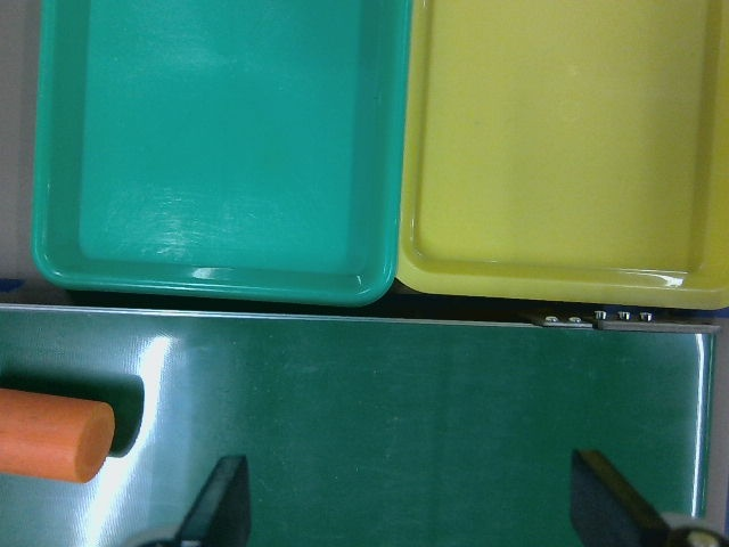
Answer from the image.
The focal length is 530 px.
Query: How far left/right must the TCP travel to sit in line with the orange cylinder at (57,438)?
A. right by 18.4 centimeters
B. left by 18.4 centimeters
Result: B
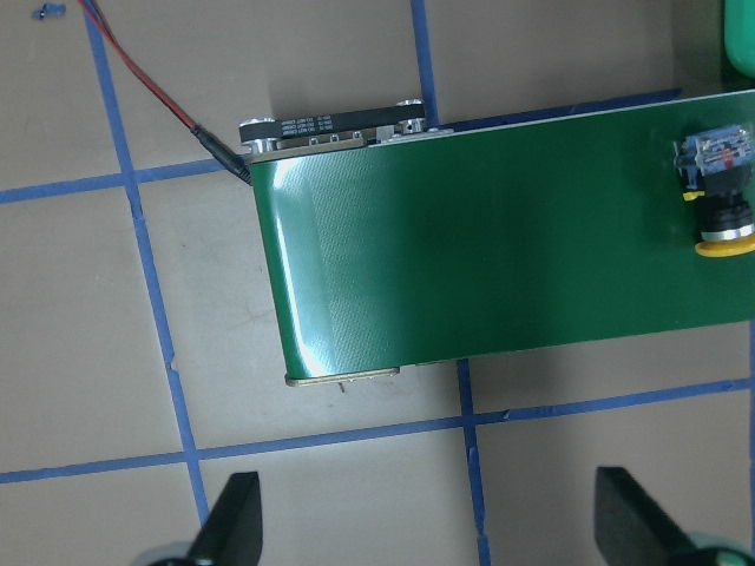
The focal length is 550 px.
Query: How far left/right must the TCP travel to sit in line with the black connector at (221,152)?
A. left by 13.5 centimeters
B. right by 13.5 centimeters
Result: A
